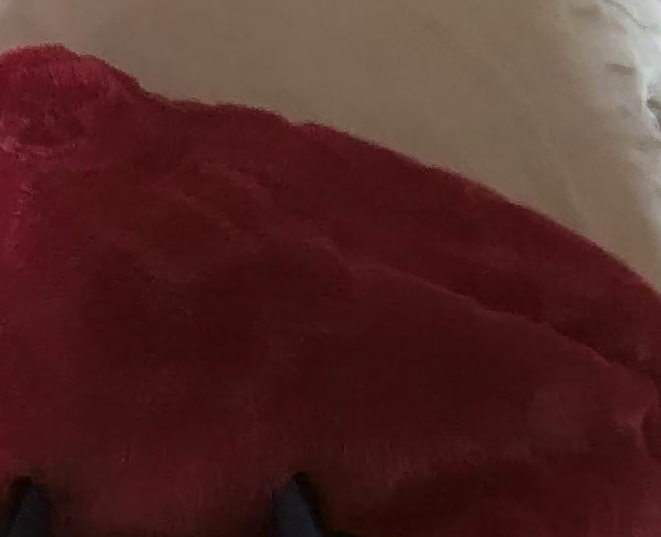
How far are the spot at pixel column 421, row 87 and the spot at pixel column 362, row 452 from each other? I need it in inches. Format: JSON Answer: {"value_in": 10.3}
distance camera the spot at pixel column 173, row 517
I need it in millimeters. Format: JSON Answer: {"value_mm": 114}
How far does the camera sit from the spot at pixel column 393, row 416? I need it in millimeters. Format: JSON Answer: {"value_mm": 137}
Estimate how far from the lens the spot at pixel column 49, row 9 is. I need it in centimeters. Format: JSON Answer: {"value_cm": 26.4}
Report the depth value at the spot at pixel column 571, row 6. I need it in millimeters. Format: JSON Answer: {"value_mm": 485}
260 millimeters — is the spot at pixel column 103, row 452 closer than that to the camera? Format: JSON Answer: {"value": true}
